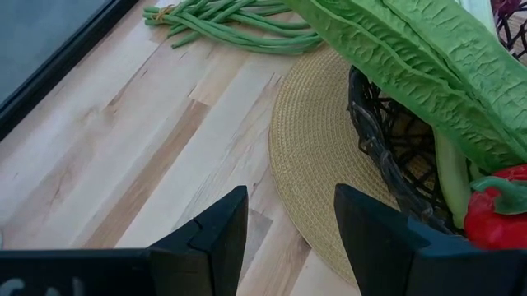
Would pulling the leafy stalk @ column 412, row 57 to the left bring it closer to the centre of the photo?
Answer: Yes
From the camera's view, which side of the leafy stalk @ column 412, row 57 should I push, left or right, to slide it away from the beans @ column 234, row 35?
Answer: Left
